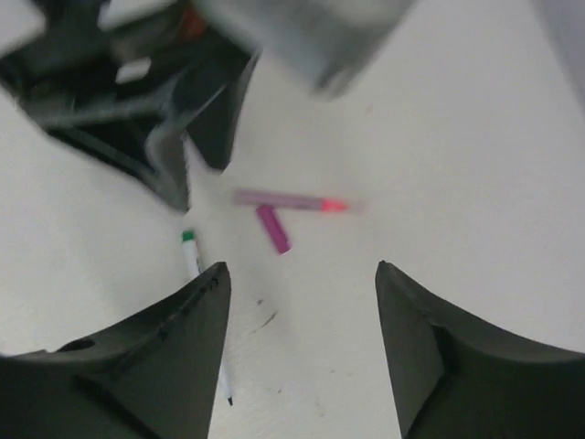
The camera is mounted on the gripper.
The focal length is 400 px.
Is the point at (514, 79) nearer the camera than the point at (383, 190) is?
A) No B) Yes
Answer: A
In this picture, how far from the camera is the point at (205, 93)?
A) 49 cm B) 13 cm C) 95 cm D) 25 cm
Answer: B
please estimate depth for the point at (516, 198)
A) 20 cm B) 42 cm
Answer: B
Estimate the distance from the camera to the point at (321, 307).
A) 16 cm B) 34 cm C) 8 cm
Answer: B
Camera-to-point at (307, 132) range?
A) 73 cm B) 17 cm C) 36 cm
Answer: C
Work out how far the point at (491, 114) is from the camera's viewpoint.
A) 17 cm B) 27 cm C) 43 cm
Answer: C
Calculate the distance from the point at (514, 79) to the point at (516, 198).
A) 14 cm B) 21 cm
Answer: A
